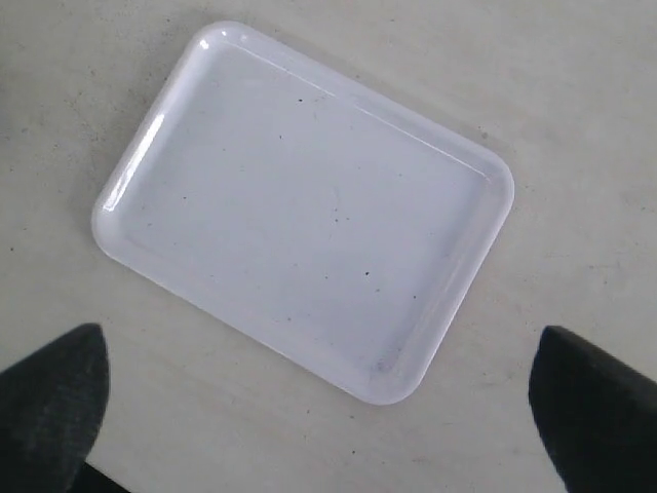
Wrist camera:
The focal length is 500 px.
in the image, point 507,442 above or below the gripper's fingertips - Below
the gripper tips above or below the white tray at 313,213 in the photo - Below
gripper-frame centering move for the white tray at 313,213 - Left: 0.6 cm, down: 5.0 cm
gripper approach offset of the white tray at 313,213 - 25.0 cm
